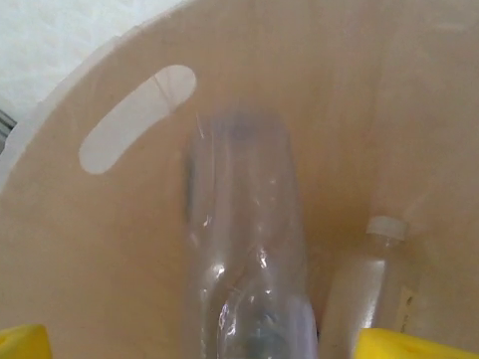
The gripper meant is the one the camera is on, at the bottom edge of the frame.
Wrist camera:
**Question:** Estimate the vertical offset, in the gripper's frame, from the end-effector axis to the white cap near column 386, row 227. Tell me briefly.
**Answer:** Move 9 cm down.

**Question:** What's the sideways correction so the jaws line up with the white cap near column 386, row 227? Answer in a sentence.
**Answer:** The lateral offset of the white cap near column 386, row 227 from the gripper fingertips is 15 cm right.

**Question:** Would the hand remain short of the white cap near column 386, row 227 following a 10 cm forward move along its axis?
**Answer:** Yes.

